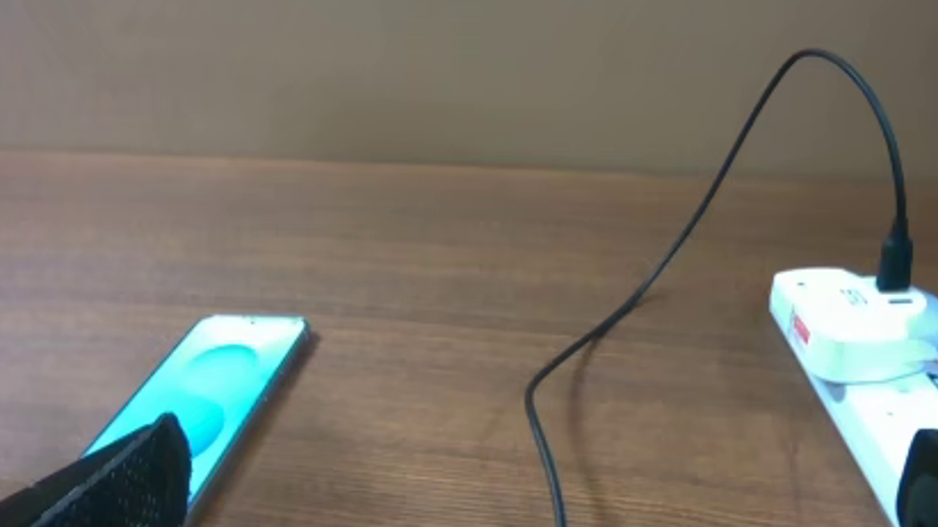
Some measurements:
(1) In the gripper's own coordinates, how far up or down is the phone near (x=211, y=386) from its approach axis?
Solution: 0.180 m down
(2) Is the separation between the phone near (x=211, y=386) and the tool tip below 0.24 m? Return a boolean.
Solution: False
